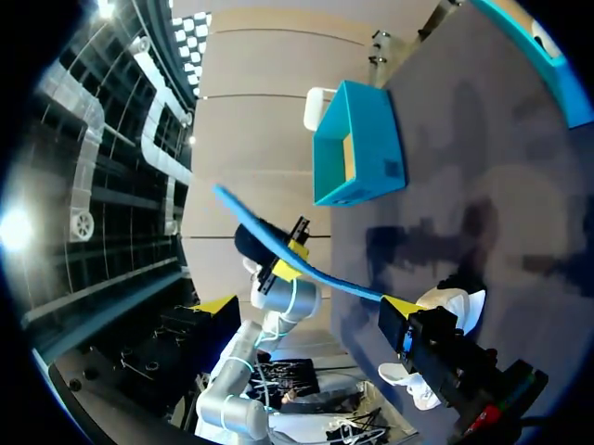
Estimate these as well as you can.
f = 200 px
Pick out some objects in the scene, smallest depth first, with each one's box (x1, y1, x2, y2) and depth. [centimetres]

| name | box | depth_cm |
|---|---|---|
| blue box | [313, 81, 406, 207] | 40.9 |
| white chair | [303, 87, 336, 132] | 158.4 |

